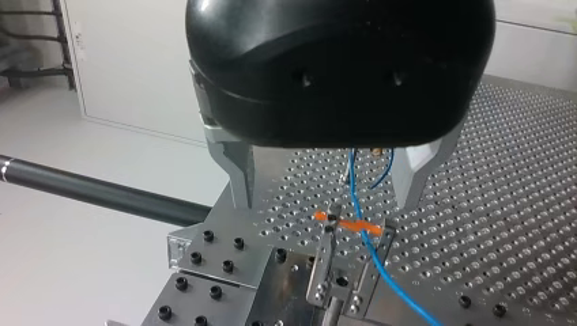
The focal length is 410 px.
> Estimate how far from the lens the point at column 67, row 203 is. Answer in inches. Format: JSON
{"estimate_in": 57.2}
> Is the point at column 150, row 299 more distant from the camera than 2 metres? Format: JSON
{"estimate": false}
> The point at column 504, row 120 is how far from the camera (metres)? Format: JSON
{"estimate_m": 0.719}
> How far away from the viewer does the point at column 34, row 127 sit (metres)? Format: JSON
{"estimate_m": 1.740}
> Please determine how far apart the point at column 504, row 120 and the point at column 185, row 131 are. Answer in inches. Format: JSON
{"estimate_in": 51.2}
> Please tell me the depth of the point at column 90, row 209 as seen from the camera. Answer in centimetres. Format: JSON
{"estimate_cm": 144.2}
